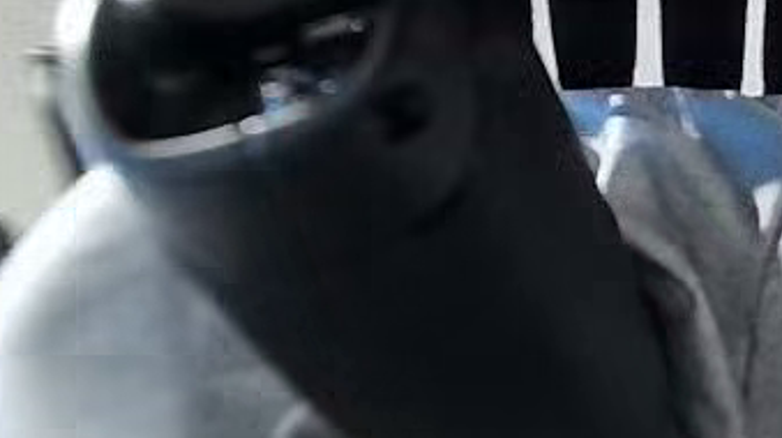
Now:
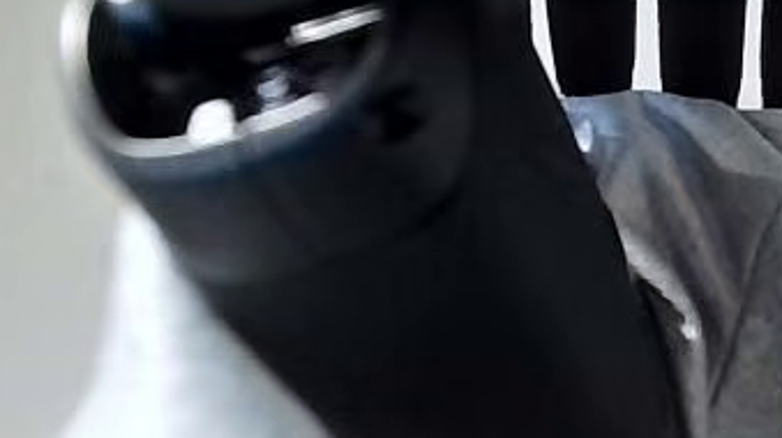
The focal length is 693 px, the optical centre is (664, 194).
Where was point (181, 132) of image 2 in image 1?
on the gripper
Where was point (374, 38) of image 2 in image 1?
on the gripper
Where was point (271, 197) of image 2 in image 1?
on the gripper
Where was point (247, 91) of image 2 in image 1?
on the gripper
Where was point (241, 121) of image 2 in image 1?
on the gripper
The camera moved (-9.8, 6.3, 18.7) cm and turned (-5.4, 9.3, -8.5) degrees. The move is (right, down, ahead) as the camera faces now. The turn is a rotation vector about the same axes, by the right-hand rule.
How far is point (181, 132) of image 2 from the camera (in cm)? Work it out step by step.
Same point in image 1: it moves with the camera, so can't triangulate
Estimated depth: about 5.6 cm
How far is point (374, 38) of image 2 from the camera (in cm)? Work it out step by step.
Same point in image 1: it moves with the camera, so can't triangulate
Estimated depth: about 5.2 cm
